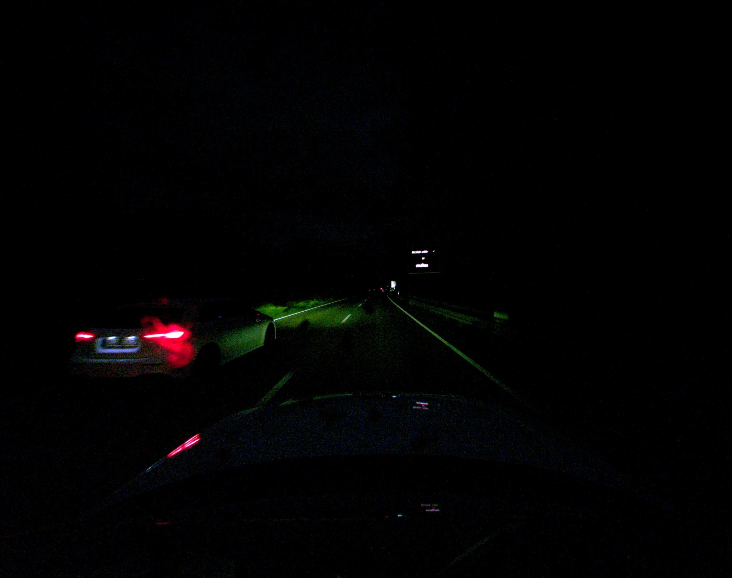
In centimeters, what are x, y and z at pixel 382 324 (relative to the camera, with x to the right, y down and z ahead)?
(70, 151, 1165)

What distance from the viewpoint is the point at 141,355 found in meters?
3.34

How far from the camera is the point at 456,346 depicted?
7149 mm

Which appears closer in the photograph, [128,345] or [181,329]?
[128,345]

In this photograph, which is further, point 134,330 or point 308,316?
point 308,316

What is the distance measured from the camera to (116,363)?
3.11m

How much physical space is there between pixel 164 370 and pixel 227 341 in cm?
160

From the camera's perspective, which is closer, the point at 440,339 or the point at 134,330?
the point at 134,330

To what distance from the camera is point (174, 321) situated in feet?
12.6

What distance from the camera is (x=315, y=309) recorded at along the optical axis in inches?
824

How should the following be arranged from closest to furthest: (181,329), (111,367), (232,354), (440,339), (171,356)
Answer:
(111,367), (171,356), (181,329), (232,354), (440,339)

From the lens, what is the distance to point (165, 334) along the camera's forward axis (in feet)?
12.4

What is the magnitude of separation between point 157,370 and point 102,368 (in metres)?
0.59

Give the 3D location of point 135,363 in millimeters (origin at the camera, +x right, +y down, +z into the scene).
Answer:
(-2683, 854, 3262)

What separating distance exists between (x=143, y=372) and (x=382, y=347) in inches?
195

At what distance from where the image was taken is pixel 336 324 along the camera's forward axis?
40.1 ft

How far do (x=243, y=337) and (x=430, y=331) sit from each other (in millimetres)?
6174

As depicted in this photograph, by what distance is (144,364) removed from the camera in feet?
11.0

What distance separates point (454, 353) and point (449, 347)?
0.65 meters

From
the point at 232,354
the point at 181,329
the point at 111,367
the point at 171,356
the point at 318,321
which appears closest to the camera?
the point at 111,367

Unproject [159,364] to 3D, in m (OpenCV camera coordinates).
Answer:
(-2.61, 0.95, 3.54)

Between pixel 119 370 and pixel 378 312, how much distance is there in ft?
49.7

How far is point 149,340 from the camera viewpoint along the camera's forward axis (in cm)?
352
